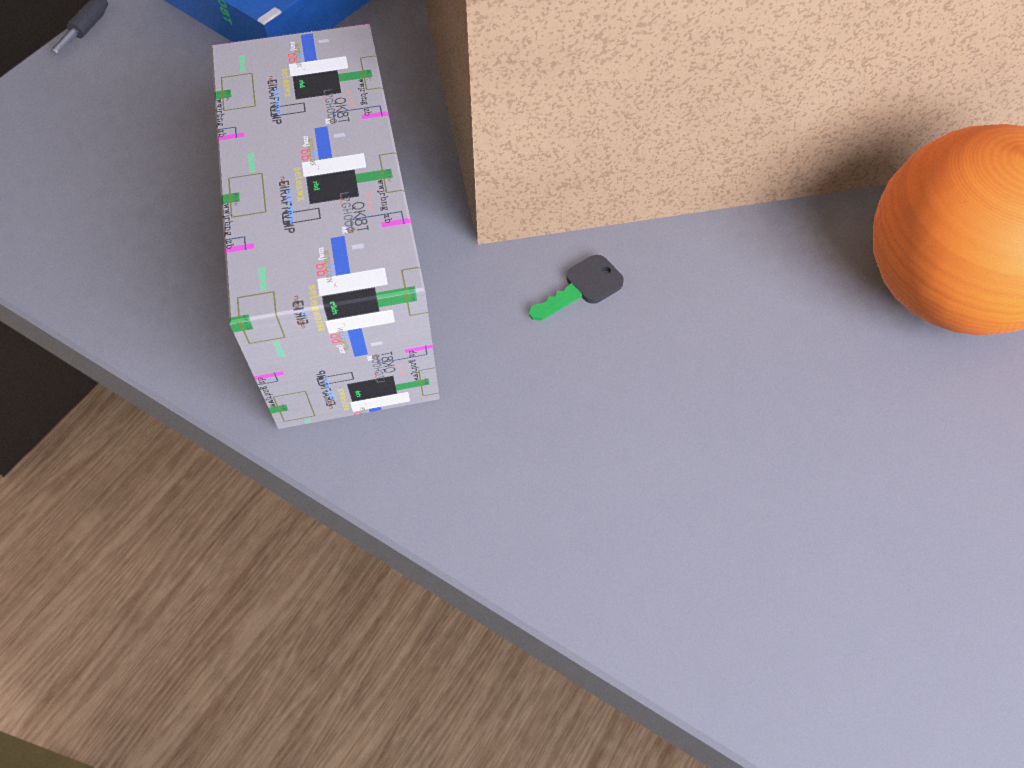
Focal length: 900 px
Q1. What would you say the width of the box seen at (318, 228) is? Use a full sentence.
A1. The width across the box seen at (318, 228) works out to 6.2 centimetres.

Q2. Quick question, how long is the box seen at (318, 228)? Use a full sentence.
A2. The actual length of the box seen at (318, 228) is close to 15.1 centimetres.

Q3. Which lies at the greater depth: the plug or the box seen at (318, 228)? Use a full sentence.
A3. Given the plug and the box seen at (318, 228), the farther one from the lens is the plug.

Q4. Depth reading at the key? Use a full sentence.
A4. Seen from the camera, the key lies at a depth of 37.7 centimetres.

